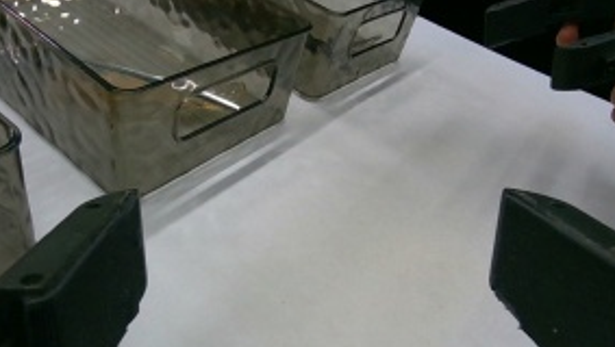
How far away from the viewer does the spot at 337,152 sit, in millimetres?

Approximately 344 mm.

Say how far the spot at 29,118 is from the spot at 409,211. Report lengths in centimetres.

Estimated: 24.7 cm.

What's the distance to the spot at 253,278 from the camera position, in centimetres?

24.4 cm from the camera.

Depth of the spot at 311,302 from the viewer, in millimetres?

Maybe 243 mm.

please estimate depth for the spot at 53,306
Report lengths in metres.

The depth is 0.060 m.

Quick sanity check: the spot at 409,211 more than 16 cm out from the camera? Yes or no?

Yes

